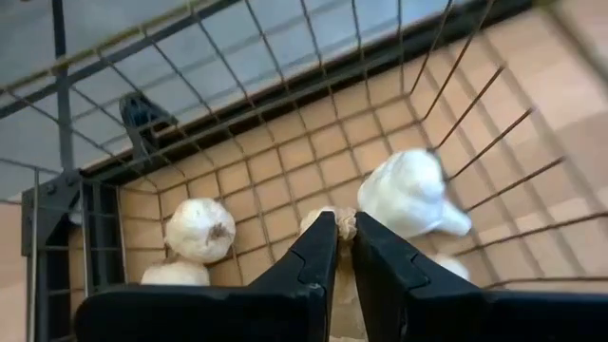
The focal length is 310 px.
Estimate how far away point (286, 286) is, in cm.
5.8
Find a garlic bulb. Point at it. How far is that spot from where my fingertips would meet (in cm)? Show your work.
Where the fingertips would meet: pixel (335, 228), depth ~ 11.0 cm
Garlic bulb: pixel (201, 228), depth ~ 21.5 cm
Ahead = object depth - fingertip depth = 21.5 - 11.0 = 10.5 cm
Right of the fingertips ~ -8.3 cm
Down from the fingertips ~ 1.9 cm
Total distance = sqrt(ahead**2 + right**2 + down**2) = sqrt(10.5**2 + (-8.3)**2 + 1.9**2) = 13.5 cm
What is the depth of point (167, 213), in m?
0.27
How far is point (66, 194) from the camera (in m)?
0.26
